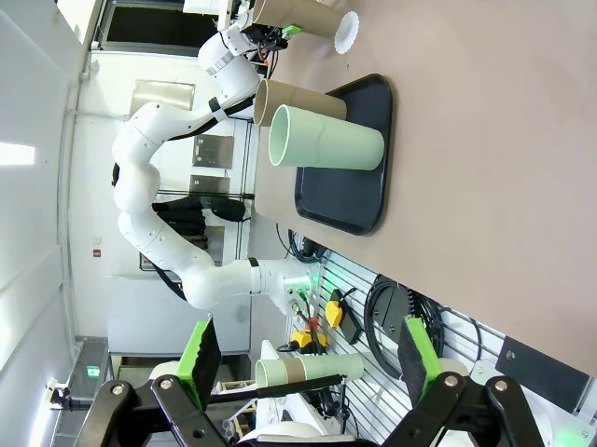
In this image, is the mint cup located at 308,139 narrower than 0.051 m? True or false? false
